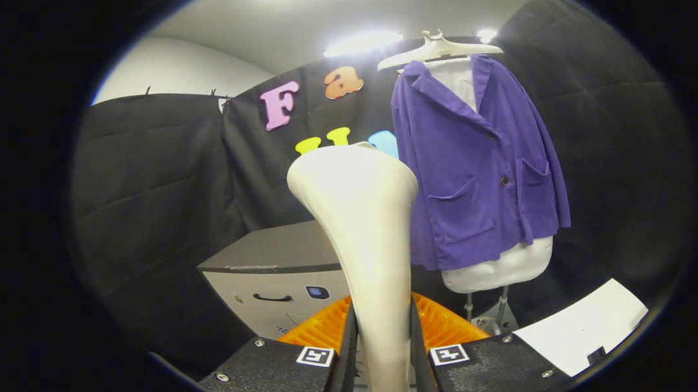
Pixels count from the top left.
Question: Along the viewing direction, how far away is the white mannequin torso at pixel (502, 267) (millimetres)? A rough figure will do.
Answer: 381 millimeters.

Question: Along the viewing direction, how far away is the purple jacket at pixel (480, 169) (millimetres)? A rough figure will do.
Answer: 412 millimeters.

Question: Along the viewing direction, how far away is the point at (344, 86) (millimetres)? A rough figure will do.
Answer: 1019 millimeters.

